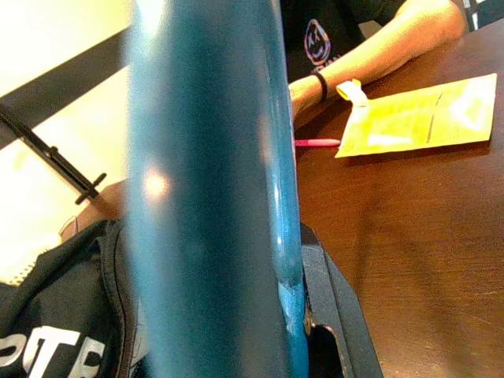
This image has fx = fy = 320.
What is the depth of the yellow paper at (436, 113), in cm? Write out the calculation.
Actual size ≈ 14.2 cm
Edge pixels: (348, 118), (492, 111)
Size in the image = √((492 − 348)² + (118 − 111)²) = 144 px
Depth = focal length × actual size ÷ size in the image = 320 × 14.2 ÷ 144 = 31.6 cm
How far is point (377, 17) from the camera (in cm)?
52.2
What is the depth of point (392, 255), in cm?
23.1
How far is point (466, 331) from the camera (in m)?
0.17
